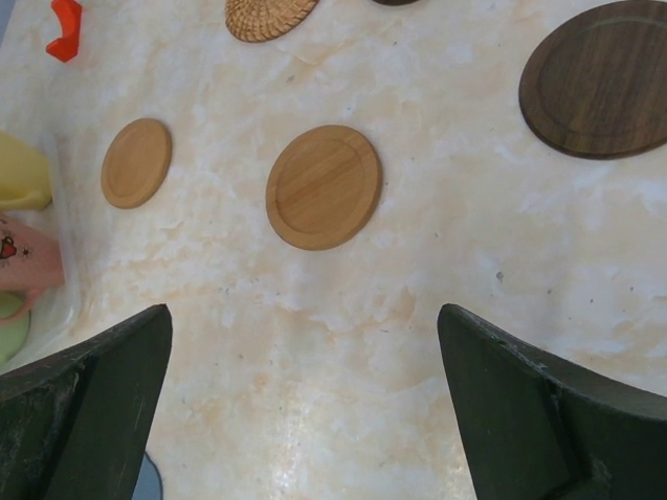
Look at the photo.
Relative to the gripper, is the dark brown coaster located at (622, 71) on the right or the left in this photo? Right
With the woven tan coaster located at (262, 18) as the goal, is the required motion of the dark brown coaster located at (622, 71) to the left or to the right in the image? Left
Toward the dark brown coaster located at (622, 71): does the woven tan coaster located at (262, 18) go closer to the camera or farther from the camera? Closer
